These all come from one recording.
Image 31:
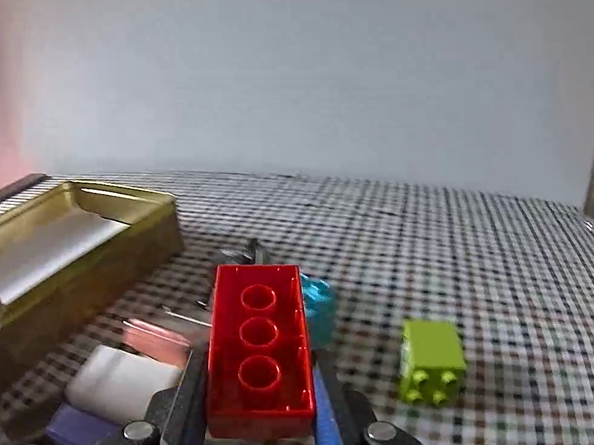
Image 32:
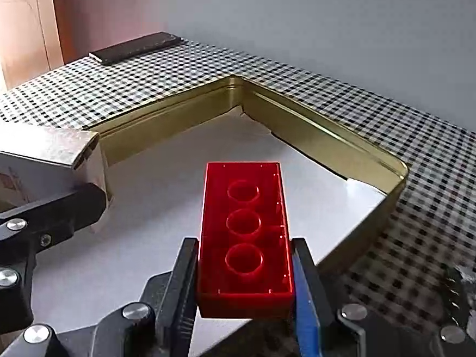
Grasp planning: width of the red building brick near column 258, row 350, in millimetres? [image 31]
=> about 32 mm
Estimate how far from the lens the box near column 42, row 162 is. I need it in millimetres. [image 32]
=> about 128 mm
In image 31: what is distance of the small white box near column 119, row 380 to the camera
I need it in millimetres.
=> about 155 mm
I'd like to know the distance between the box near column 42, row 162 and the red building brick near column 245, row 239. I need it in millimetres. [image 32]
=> about 93 mm
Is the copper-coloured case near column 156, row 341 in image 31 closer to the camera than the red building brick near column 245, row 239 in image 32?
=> no
